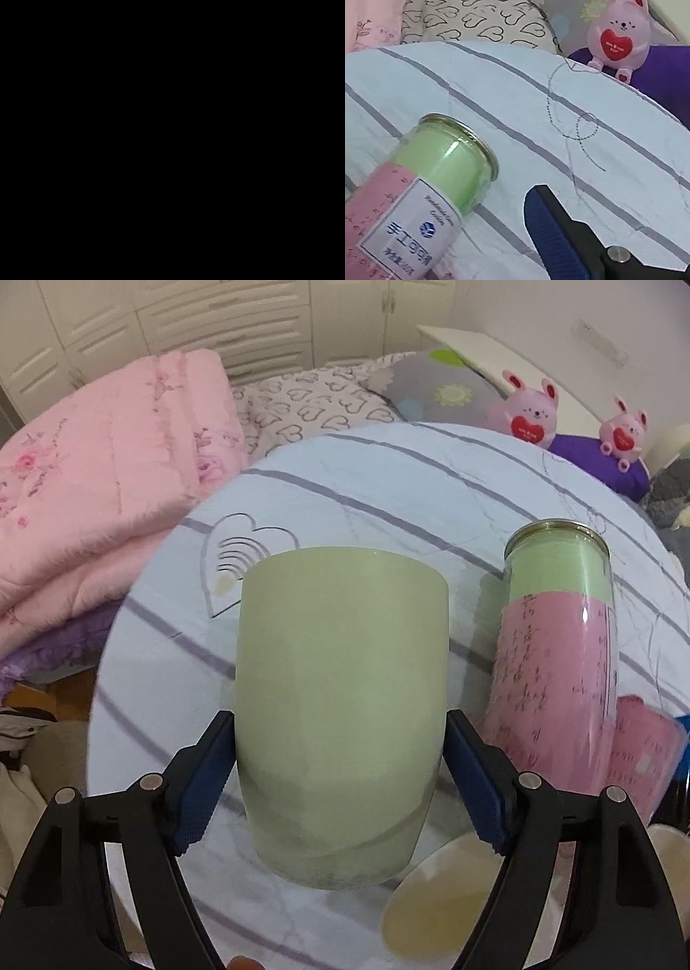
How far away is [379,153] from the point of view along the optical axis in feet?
0.832

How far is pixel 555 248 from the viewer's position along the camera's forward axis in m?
0.099

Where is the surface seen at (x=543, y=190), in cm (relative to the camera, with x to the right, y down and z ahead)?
(1.0, 1.8, 11.7)

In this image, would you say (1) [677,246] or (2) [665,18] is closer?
(1) [677,246]

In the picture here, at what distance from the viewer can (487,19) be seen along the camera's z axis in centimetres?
114.0

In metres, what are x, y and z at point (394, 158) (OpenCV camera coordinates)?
(-0.073, 0.012, 0.187)

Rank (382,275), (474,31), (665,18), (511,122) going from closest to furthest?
(382,275)
(511,122)
(665,18)
(474,31)

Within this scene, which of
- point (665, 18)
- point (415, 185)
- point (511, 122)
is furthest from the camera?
point (665, 18)

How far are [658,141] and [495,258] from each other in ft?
0.581

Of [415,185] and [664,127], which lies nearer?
[415,185]

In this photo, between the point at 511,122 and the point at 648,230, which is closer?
the point at 648,230

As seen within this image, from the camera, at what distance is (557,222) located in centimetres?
10.0

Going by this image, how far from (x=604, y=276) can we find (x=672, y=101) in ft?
1.877

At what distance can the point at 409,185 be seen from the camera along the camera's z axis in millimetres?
172

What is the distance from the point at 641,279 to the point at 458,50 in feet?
1.032

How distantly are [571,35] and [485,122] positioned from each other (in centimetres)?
77.9

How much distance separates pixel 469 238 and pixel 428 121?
8.6 cm

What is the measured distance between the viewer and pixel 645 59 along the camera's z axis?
0.543 metres

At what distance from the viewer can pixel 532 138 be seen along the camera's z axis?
10.93 inches

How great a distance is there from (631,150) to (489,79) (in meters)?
0.152

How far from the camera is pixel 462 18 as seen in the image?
1138 mm

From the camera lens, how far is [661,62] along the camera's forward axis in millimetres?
574

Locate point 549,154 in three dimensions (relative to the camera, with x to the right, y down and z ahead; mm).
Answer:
(26, 12, 269)
